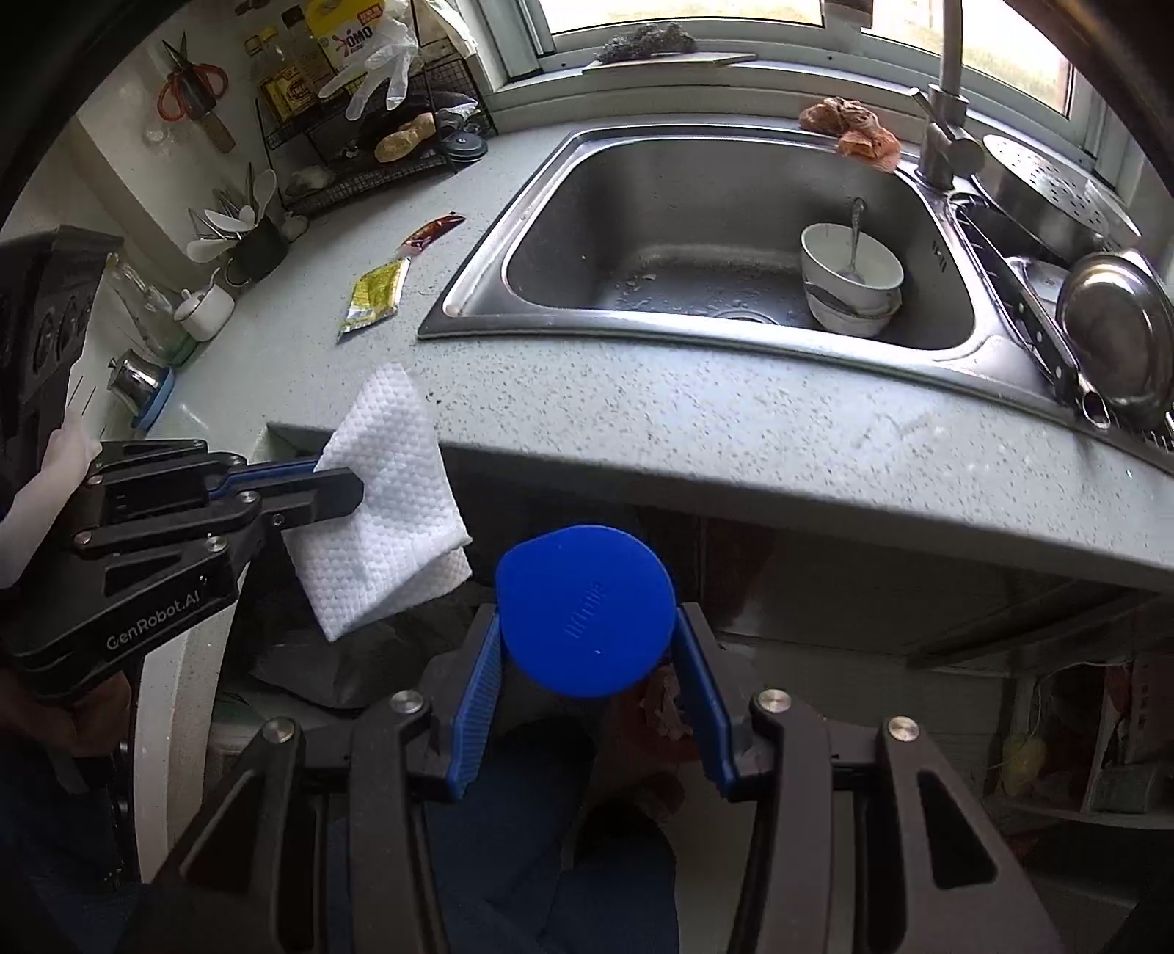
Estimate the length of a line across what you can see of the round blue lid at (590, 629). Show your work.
Actual size ≈ 4.3 cm
Endpoints: (569, 528), (605, 697)
Apparent size = √((605 − 569)² + (697 − 528)²) = 173 px
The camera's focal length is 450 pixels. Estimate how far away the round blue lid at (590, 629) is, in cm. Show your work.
Depth = focal length × actual size ÷ apparent size = 450 × 4.3 ÷ 173 = 11.2 cm
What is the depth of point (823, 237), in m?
0.404
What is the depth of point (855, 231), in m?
0.391
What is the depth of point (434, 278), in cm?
34.9
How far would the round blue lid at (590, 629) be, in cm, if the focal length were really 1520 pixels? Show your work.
Depth = focal length × actual size ÷ apparent size = 1520 × 4.3 ÷ 173 = 37.8 cm
